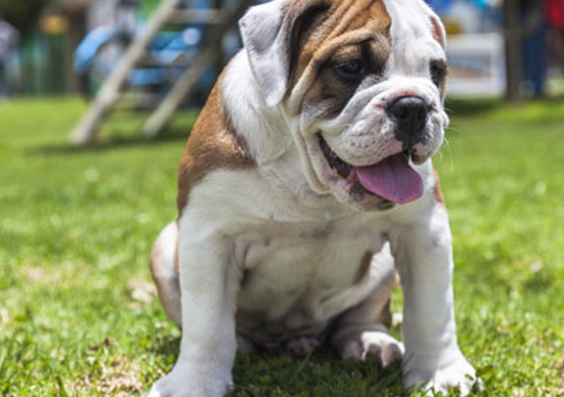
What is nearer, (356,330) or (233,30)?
(356,330)

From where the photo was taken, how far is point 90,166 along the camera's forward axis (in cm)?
831

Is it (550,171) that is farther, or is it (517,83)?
(517,83)

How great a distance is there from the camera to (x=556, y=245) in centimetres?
452

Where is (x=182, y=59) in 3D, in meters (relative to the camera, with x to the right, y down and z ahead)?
(-1.48, -2.07, 13.13)

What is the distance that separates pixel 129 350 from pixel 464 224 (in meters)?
2.61

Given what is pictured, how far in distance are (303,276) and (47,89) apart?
39.9 meters

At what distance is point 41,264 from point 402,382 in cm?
233

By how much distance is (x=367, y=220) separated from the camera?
2597mm

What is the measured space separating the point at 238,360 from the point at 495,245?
6.71 ft

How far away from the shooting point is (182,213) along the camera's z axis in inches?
106

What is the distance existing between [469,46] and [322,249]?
54.9 feet

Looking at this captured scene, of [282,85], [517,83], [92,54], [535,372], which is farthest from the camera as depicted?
[92,54]

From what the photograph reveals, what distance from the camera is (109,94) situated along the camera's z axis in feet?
35.9

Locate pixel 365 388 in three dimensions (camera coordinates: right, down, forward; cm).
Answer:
(25, 58, 264)

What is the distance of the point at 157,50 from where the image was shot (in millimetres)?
16126

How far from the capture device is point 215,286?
260cm

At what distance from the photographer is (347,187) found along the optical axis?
2.37 meters

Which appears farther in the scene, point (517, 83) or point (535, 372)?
point (517, 83)

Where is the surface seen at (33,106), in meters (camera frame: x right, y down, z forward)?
(-5.96, -2.22, 21.42)

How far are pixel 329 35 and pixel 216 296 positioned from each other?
83cm

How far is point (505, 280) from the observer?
161 inches

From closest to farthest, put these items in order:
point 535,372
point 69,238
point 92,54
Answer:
1. point 535,372
2. point 69,238
3. point 92,54
